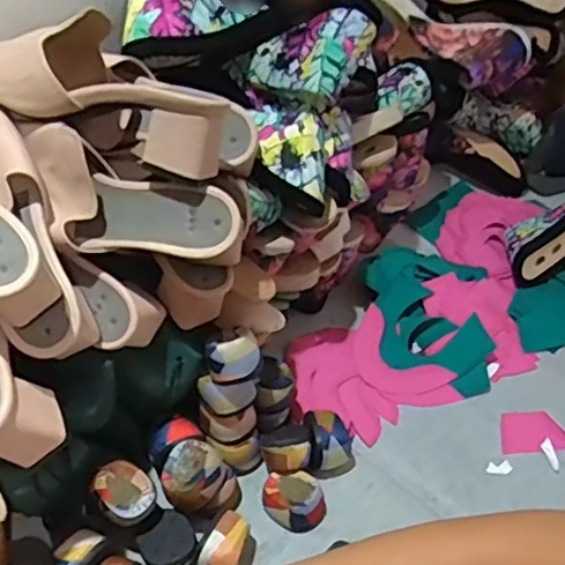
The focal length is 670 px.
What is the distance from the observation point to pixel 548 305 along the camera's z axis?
0.85 m

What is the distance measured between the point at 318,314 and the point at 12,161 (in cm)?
44.7

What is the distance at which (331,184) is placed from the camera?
2.341 ft

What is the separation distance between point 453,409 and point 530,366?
0.423ft

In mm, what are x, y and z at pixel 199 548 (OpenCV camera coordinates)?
(-75, 239, 577)

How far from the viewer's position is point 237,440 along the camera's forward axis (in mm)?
669

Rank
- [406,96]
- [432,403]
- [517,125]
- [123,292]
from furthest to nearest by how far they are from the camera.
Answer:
[517,125] > [406,96] > [432,403] > [123,292]

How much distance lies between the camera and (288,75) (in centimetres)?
72.3

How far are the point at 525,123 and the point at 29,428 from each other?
87.7cm

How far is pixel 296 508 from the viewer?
61.1 centimetres

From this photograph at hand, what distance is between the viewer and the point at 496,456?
2.270 ft

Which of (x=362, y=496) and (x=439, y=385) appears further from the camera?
(x=439, y=385)

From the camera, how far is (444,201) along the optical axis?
3.347ft

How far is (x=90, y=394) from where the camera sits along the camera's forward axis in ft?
1.92

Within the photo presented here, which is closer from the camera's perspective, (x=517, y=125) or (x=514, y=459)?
(x=514, y=459)

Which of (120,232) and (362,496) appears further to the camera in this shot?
(362,496)

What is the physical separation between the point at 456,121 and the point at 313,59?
15.77 inches

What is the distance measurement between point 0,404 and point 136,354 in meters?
0.17

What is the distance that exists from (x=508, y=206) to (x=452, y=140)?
132 millimetres

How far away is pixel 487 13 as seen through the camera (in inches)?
43.63

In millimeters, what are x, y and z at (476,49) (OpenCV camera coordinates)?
(267, -310, 960)

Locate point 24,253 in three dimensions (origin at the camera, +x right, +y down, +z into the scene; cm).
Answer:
(-16.9, -1.6, 46.5)

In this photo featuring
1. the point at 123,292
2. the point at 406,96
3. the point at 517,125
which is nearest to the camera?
the point at 123,292
